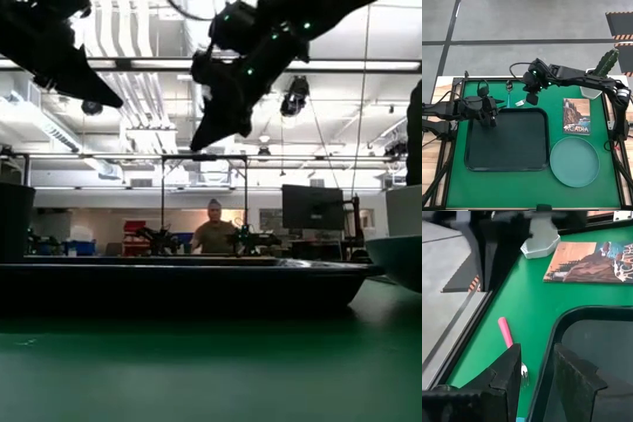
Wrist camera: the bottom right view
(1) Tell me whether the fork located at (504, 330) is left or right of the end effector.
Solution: Left, no doubt.
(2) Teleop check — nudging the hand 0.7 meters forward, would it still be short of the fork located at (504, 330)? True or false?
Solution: False
